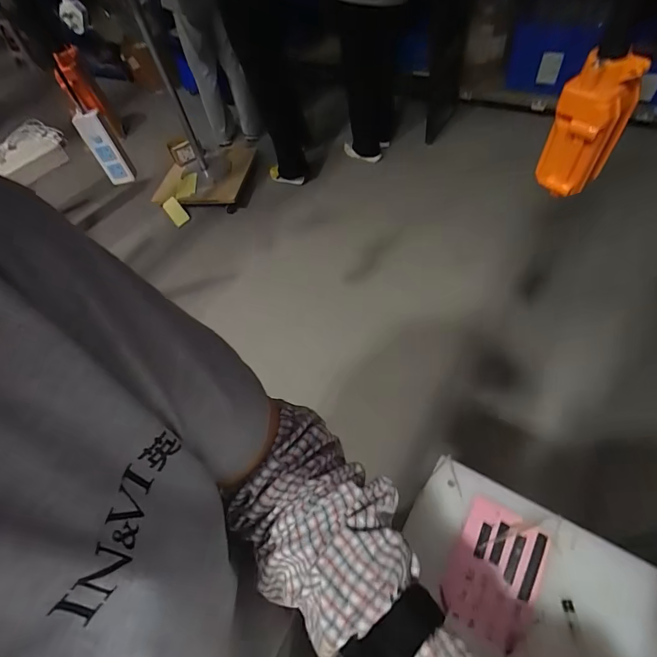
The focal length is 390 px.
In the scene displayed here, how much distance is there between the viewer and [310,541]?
9.60 inches

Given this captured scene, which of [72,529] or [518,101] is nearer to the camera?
[72,529]

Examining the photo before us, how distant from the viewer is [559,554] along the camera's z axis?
13.25 inches

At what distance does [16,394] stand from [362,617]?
0.665 feet

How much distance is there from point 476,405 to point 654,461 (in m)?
0.555

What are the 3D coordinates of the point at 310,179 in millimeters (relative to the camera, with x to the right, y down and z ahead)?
(-105, -860, 2227)

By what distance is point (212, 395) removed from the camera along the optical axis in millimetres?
222

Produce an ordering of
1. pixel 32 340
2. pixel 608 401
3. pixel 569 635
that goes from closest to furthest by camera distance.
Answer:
pixel 32 340, pixel 569 635, pixel 608 401

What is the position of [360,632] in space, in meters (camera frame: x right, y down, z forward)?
(0.017, 0.165, 0.215)

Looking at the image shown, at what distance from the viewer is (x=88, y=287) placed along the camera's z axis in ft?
0.536

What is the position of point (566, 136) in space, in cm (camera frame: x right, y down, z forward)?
(21.8, -17.7, 35.6)

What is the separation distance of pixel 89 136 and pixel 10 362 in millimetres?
831

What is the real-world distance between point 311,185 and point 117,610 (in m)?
2.383

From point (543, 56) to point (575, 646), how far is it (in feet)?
8.168

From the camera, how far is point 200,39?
78.17 inches

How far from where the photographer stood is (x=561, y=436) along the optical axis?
133.2cm

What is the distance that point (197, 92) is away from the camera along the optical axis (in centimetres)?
229.0

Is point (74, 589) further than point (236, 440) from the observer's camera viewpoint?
No

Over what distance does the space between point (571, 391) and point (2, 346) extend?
5.063ft

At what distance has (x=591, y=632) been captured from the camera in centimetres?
30.7

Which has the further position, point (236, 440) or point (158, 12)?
point (158, 12)

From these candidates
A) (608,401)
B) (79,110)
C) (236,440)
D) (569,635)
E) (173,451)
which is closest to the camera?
(173,451)

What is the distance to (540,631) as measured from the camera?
31.1 centimetres
